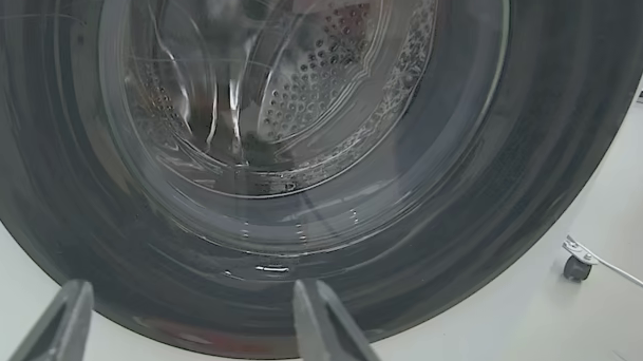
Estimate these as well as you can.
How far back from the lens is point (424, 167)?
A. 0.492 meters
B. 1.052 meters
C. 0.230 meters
A.
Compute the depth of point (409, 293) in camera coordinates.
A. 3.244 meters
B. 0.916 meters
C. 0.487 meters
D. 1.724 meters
C.
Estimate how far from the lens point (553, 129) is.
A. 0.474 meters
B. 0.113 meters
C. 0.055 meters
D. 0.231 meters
A.
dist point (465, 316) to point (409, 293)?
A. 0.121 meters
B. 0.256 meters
A.
